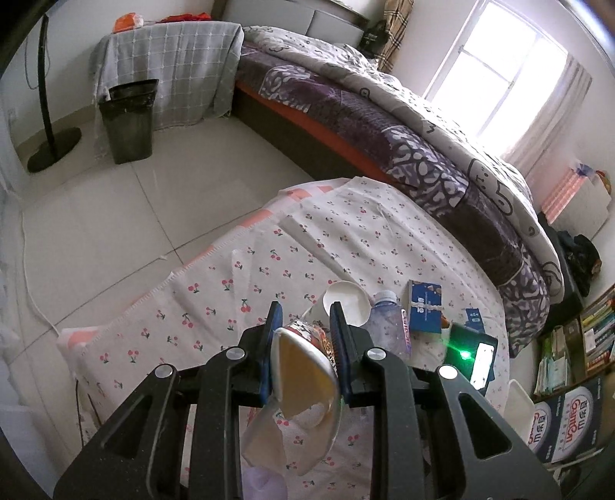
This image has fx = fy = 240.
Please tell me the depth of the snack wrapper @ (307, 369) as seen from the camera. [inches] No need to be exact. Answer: Around 3in
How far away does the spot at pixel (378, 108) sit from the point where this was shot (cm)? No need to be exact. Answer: Around 67cm
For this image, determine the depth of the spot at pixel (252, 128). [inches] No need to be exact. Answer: Around 38in
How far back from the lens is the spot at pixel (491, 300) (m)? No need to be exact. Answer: Around 0.43m
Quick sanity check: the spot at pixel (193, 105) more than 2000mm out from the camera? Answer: Nope
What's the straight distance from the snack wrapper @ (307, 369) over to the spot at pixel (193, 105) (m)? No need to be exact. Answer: Around 1.16m
